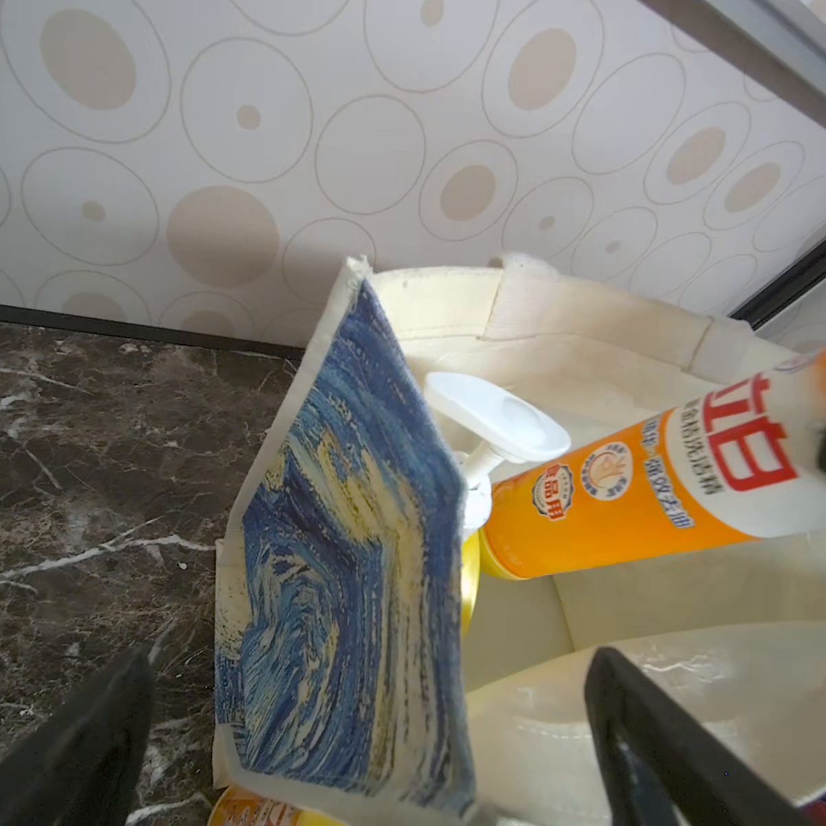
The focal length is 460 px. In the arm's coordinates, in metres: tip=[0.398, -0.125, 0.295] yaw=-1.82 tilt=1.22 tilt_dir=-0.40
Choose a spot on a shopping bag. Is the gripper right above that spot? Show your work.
Shopping bag: at (343, 573)
Where the gripper would land: (191, 789)
Error right in the image: about 0.021 m
Error up in the image: about 0.053 m
Image right, in the arm's axes = (cos(yaw), sin(yaw)) = (cos(-1.82), sin(-1.82)) = (-0.247, -0.969)
Image up, in the arm's axes = (-sin(yaw), cos(yaw)) = (0.969, -0.247)
Move = error right * image right + error up * image up = 0.021 * (-0.247, -0.969) + 0.053 * (0.969, -0.247) = (0.046, -0.033) m
Goal = tip + move = (0.398, -0.125) + (0.046, -0.033) = (0.444, -0.158) m
Length of the move = sqrt(0.046^2 + (-0.033)^2) = 0.057 m
Lined up (within 0.02 m)? 0.057 >= 0.02, so no
